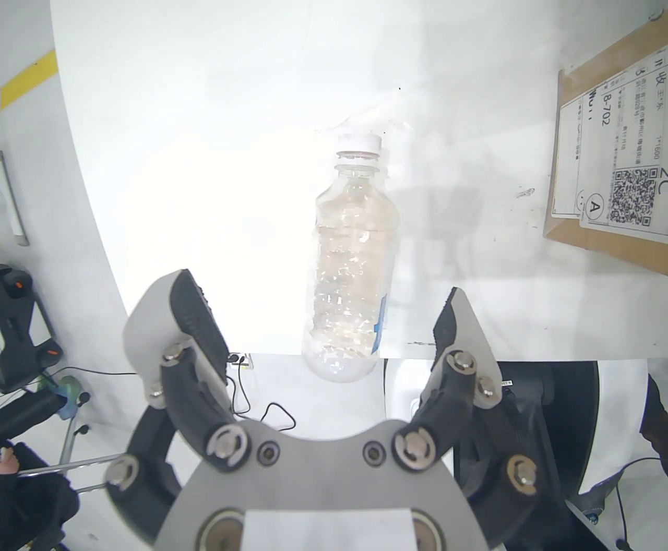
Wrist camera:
Is the distance from the camera to the spot at pixel (163, 140) smaller than the distance from the camera to the white cap at (359, 144)?
1: Yes 2: No
Answer:
2
In this picture, how far from the camera is the spot at pixel (245, 32)?
1: 30.1 cm 2: 18.9 cm 3: 47.9 cm
Answer:
2
What is the distance between the camera and the spot at pixel (107, 530)?
1: 191.0 cm 2: 110.4 cm
Answer:
1
Which would the camera see as farther away: the spot at pixel (202, 369) or the spot at pixel (421, 263)?
1: the spot at pixel (421, 263) 2: the spot at pixel (202, 369)
Answer:
1
Compared with the spot at pixel (69, 256), is the spot at pixel (403, 325) farther from the camera?
1: Yes 2: No
Answer:
2
